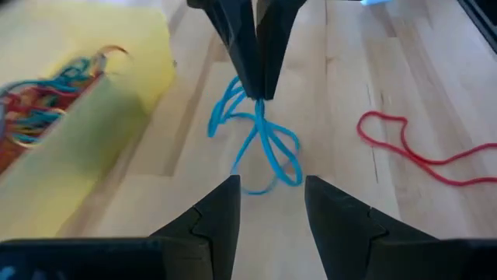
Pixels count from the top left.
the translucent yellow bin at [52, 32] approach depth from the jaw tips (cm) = 23.6
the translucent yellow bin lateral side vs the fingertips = left
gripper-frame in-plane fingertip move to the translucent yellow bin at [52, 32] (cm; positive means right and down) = -25.5, -7.8
